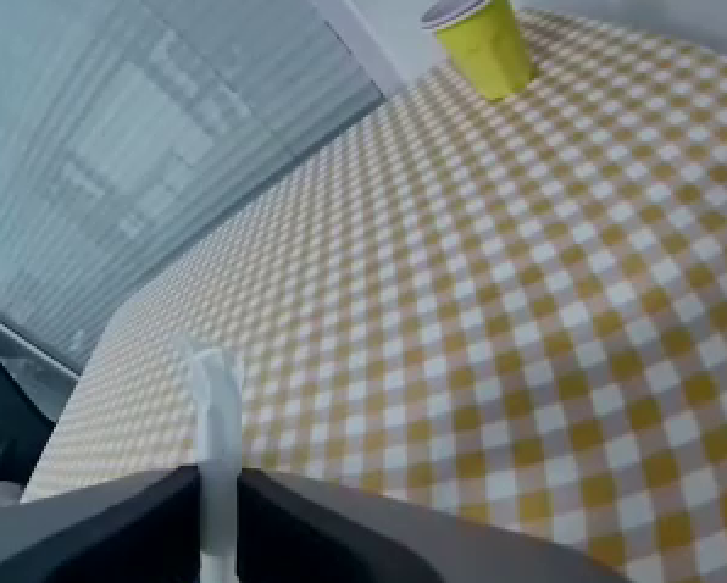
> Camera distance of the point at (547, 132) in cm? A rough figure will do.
23
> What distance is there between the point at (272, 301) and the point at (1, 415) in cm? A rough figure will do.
123
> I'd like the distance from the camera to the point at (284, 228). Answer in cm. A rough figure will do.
37
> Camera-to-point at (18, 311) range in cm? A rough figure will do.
66
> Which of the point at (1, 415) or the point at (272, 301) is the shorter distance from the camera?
point at (272, 301)
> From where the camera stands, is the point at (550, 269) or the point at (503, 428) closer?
point at (503, 428)
